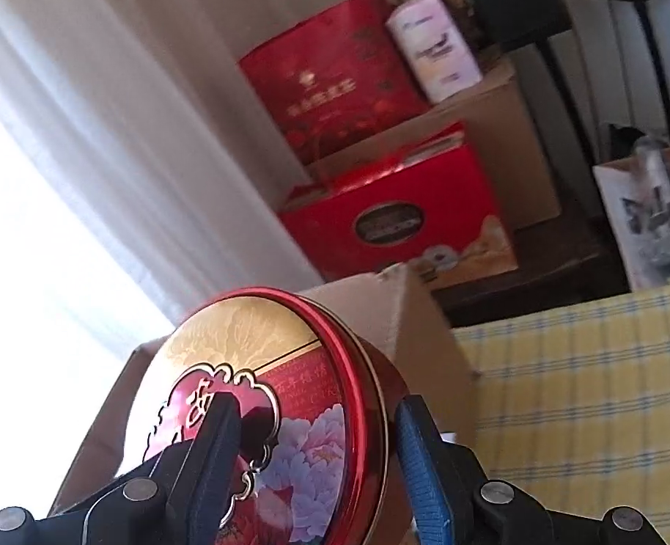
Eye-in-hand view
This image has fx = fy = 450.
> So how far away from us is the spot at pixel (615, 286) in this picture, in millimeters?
624 mm
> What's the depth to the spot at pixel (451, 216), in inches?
26 in
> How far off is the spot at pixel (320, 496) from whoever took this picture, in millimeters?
97 mm
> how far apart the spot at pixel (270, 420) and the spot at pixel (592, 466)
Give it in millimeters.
264 mm
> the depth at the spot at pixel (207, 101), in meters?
0.64 m
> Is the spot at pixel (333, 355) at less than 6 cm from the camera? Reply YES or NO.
NO
